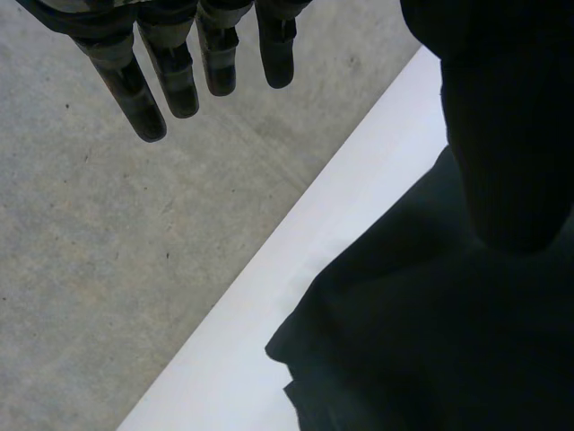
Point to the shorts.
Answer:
(430, 341)

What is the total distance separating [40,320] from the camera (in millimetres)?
446

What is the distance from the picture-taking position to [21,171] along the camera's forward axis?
0.429 meters

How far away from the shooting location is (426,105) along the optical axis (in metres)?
0.413

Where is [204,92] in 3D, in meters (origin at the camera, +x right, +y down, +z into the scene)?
(-0.118, -0.178, 0.495)

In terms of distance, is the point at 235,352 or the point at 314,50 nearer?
the point at 235,352

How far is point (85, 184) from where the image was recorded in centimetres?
45.3

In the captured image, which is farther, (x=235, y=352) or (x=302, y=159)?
(x=302, y=159)

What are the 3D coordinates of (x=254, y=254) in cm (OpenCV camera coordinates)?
(-5.1, 5.5, 53.6)

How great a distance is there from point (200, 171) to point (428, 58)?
0.386 meters

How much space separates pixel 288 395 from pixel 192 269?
0.294 metres

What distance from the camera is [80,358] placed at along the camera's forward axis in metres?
0.464

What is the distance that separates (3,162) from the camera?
422mm

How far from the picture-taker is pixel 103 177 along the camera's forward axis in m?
0.460

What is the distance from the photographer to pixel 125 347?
18.98 inches

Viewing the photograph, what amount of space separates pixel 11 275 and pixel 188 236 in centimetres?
21.8

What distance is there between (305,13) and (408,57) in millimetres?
200
